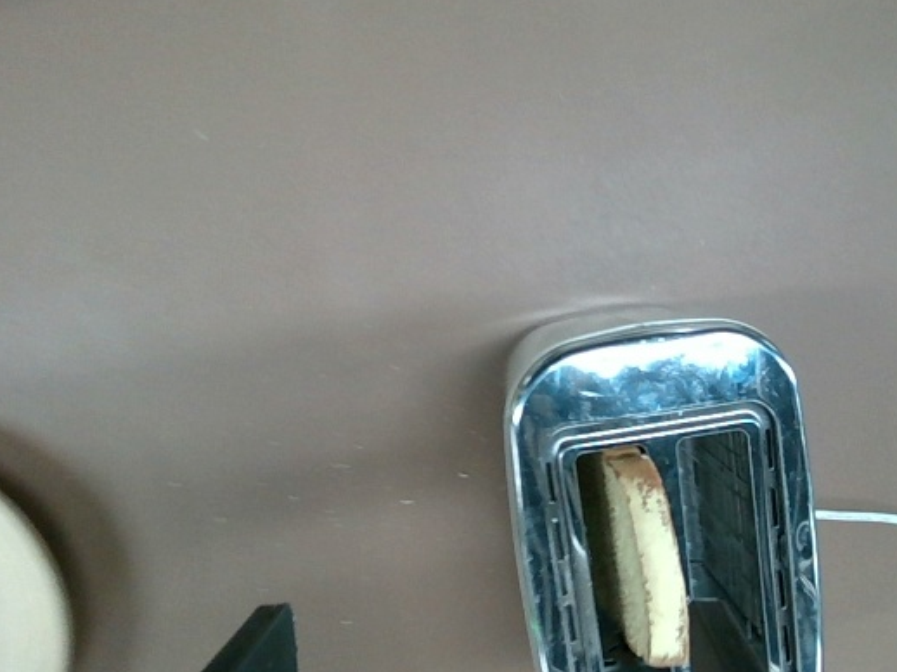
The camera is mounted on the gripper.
Which way should you move, and how far in each direction, so you point directly at the chrome-topped toaster? Give it in cm. Roughly is fine. right by 7, up by 4
How far in front of the tool tip does the bread sit along the gripper's axis, ignoring sideways offset? Give it in cm. Roughly is fine. Leave out the unit. 15
Compute the lateral displacement of the bread from the center of the fingertips. Give it in cm. Roughly is fine. right by 6
How far ahead along the tool axis is the chrome-topped toaster from the TCP? Give it in cm. Roughly is fine. Leave out the unit. 17
